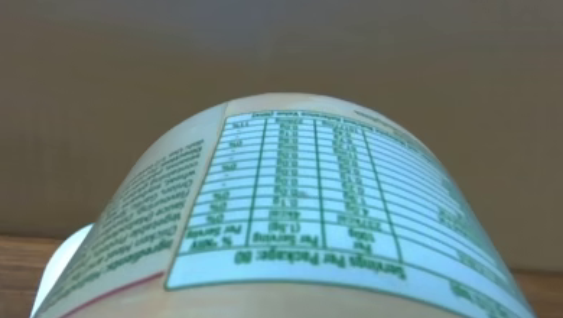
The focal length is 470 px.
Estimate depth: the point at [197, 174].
0.07 m

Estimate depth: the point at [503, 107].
0.22 m

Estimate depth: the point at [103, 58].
0.18 m

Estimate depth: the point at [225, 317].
0.05 m

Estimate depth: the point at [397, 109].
0.21 m

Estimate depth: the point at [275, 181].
0.07 m

